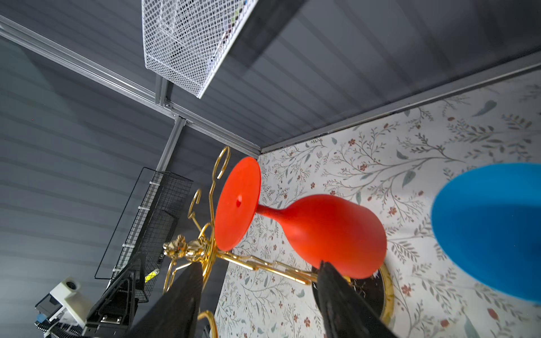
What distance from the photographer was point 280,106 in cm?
57.6

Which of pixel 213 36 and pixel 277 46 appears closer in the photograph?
pixel 213 36

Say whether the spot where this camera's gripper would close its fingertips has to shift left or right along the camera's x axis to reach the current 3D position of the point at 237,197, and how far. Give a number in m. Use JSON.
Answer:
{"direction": "left", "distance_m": 0.019}

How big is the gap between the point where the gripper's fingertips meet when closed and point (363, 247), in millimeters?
136

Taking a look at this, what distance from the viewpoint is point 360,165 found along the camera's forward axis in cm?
42.3

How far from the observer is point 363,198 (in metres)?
0.392

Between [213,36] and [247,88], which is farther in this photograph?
[247,88]

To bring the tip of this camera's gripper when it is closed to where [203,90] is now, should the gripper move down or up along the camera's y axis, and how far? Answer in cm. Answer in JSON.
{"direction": "up", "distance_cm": 18.3}

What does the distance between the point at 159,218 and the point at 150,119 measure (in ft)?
1.187

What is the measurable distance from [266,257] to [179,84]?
1.665 feet

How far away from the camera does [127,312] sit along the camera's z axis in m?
0.324

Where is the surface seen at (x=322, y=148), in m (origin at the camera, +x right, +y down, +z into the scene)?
(0.179, -0.045, 0.546)

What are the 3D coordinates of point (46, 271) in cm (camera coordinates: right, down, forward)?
(-64.6, 30.3, 57.1)

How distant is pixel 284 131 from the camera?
2.360 feet

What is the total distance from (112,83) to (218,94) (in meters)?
0.405

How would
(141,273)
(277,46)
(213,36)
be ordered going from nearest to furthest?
(213,36)
(277,46)
(141,273)

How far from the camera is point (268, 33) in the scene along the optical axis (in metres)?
0.365

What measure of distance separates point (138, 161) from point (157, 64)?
50.0cm

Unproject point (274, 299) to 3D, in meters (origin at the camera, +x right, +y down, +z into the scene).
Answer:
(0.038, 0.336, 0.504)

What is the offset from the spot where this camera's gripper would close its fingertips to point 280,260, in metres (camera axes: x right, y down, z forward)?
(0.058, 0.202, 0.441)

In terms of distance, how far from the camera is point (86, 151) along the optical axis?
64.2 centimetres

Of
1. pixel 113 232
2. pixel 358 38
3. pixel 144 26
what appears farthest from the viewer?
pixel 113 232

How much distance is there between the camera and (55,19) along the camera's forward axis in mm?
501

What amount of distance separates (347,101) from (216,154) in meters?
0.584

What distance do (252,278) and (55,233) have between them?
24.72 inches

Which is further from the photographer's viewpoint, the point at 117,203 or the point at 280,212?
the point at 117,203

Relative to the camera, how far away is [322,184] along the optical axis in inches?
19.75
